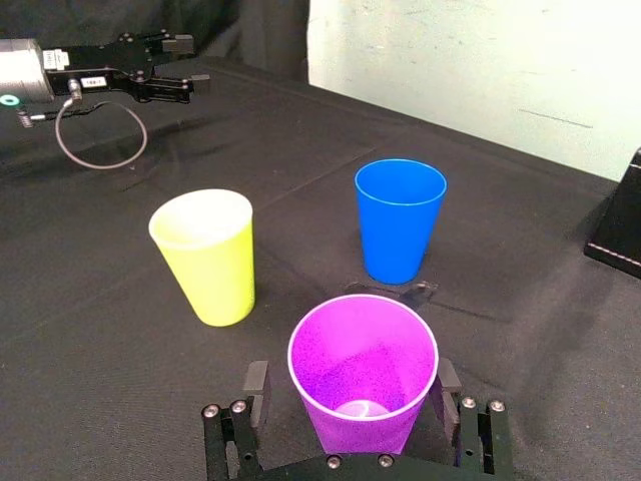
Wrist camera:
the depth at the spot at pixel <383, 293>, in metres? The depth is 0.306m.
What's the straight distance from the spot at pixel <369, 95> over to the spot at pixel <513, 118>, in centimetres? I'd say 37.0cm.
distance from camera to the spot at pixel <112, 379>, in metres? 0.253m.
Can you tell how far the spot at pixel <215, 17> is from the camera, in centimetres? It's 84.5cm away.
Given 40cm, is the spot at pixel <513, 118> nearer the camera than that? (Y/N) N
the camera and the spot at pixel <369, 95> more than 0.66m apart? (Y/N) Y
